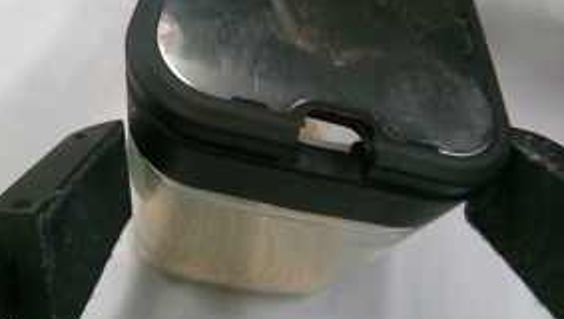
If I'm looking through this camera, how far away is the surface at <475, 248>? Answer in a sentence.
The camera sees the surface at <475, 248> at a depth of 0.180 meters.
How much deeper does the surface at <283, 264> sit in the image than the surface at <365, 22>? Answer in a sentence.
The depth gap between the surface at <365, 22> and the farther surface at <283, 264> is 0.025 meters.
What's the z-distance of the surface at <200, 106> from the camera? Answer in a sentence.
The picture puts the surface at <200, 106> at a depth of 0.073 meters.
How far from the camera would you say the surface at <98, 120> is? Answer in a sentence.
The surface at <98, 120> lies at roughly 0.157 meters from the camera.
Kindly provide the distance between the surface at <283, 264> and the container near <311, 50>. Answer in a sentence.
The surface at <283, 264> and the container near <311, 50> sit about 0.061 meters from each other.
